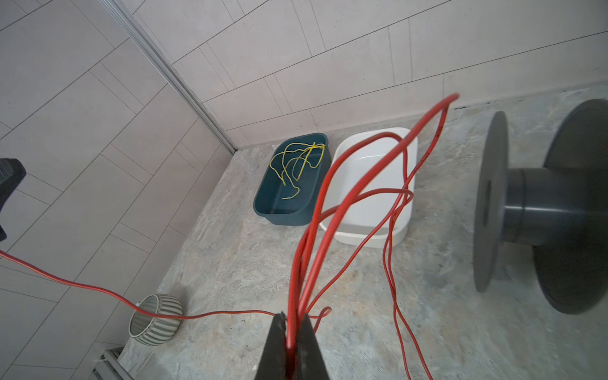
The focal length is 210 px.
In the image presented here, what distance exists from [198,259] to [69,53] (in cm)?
57.8

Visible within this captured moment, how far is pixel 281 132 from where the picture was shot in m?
0.765

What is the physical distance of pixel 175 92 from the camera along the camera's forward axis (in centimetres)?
72.6

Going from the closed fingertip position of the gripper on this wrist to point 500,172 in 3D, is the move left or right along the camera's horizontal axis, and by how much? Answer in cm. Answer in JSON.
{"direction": "right", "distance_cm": 18.3}

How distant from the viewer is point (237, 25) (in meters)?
0.526

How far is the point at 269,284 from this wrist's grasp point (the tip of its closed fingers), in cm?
38.5

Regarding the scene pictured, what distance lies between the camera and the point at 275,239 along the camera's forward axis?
1.704ft

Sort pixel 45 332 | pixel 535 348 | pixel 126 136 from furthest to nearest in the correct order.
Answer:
1. pixel 126 136
2. pixel 45 332
3. pixel 535 348

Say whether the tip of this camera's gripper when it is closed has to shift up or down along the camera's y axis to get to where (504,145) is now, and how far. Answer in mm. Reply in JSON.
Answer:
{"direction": "up", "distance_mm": 99}

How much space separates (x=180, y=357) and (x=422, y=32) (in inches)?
31.56

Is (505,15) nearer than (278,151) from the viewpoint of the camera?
Yes

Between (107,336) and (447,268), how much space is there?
32.76 inches

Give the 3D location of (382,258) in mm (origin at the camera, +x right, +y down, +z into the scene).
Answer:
(161, 90, 382)

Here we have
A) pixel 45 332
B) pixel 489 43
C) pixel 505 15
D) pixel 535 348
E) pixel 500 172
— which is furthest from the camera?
pixel 45 332

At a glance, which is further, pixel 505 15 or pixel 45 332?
pixel 45 332

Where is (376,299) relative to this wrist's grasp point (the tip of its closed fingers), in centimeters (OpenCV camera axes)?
(13.8, 9.6, 25.7)

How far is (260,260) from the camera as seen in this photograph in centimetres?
50.6

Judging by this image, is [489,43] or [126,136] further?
[126,136]

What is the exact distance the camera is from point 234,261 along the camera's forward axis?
1.789ft

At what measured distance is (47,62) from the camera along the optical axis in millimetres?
498

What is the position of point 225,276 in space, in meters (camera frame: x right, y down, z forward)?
(-0.167, 0.168, 0.531)

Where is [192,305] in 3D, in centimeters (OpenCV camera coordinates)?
(-24.7, 23.4, 52.9)

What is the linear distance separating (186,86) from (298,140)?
46.0 centimetres

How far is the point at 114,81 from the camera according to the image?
596 mm

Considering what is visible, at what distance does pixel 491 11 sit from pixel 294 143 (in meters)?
0.436

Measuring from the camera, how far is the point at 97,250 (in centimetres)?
57.1

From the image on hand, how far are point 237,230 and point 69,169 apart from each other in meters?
0.431
